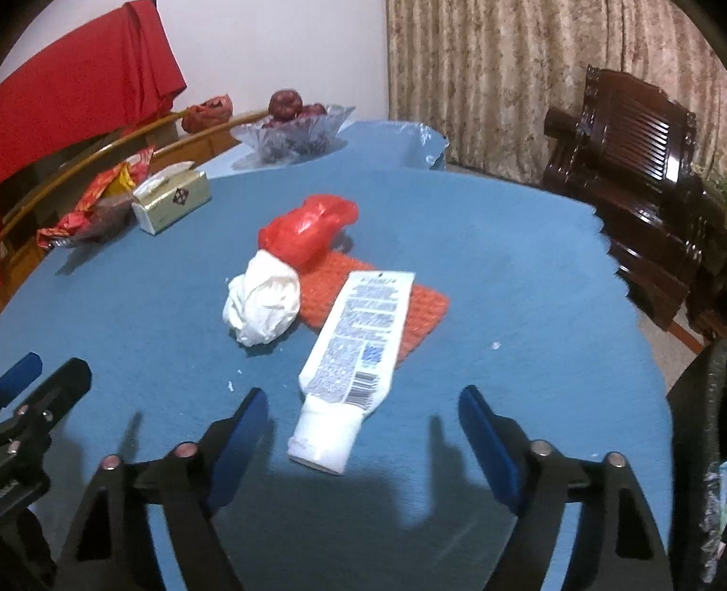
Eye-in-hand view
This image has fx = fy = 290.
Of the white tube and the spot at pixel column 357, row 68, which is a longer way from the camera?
spot at pixel column 357, row 68
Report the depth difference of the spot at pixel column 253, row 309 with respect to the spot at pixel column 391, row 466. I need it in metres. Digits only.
0.037
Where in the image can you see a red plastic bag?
column 306, row 230
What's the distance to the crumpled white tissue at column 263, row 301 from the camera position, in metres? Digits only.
0.162
